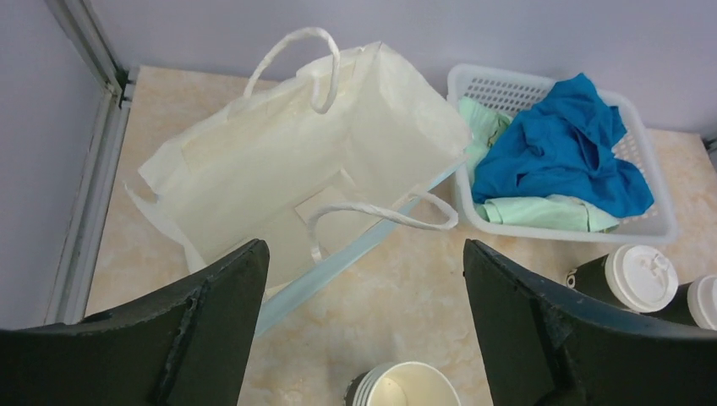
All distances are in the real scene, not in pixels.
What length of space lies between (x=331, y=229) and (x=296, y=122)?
0.22 meters

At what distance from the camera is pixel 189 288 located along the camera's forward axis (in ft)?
0.31

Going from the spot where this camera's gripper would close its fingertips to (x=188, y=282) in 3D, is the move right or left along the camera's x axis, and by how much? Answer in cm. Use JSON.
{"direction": "left", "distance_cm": 4.9}

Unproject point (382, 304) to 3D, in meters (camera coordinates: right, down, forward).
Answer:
(0.024, 0.136, 0.489)

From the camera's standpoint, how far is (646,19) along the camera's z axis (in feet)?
1.66

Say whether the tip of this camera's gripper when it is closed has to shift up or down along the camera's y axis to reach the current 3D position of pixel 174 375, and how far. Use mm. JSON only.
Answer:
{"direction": "down", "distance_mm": 18}

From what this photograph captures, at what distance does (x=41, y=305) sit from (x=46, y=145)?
18.4 centimetres

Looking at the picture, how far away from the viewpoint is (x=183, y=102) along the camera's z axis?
0.53 m

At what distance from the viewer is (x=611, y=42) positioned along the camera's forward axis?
0.55m

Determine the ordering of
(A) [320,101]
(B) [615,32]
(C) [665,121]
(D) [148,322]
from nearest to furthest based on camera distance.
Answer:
1. (D) [148,322]
2. (A) [320,101]
3. (B) [615,32]
4. (C) [665,121]

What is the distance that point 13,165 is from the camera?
1.210 ft

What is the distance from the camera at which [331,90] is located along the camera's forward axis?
0.29 m

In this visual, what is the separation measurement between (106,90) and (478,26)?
54.3 centimetres

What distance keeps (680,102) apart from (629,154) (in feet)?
0.74

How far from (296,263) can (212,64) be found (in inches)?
13.04

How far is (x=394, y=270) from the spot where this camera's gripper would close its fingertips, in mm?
372

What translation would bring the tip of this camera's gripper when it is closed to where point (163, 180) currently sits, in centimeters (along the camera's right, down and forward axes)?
(-13.4, -3.4, 9.2)

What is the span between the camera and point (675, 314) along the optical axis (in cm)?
51.2

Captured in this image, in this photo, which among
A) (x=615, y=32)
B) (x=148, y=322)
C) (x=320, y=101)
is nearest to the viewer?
(x=148, y=322)

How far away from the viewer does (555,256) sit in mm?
586

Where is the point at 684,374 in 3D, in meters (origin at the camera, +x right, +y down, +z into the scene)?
(0.044, 0.023, 0.050)

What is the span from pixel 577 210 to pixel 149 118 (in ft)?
1.97

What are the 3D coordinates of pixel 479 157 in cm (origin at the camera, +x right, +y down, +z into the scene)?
(17.9, -7.1, 56.8)

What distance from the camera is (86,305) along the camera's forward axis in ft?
1.34

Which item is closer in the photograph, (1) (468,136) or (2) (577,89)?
(1) (468,136)

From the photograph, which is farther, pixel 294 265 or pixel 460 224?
pixel 460 224

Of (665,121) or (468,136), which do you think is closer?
(468,136)
